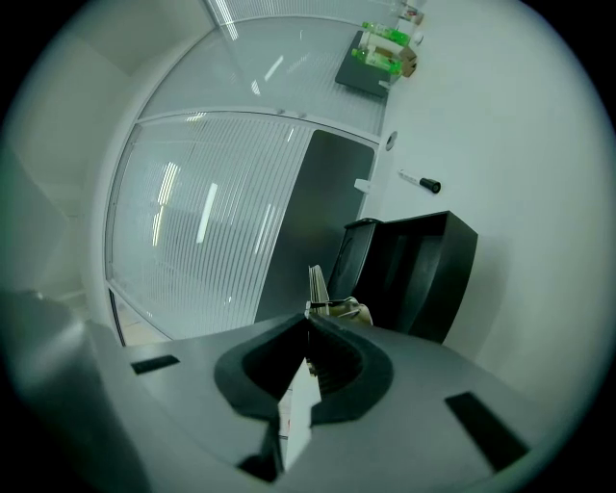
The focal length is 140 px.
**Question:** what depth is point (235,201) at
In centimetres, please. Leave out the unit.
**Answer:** 51.9

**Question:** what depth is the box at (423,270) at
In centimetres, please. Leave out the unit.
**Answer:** 15.5

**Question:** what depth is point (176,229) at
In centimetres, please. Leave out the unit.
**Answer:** 53.1

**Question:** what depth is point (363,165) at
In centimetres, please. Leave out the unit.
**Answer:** 46.3

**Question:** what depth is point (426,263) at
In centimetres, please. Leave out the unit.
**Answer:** 15.2

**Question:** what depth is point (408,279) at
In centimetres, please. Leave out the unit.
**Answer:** 17.9

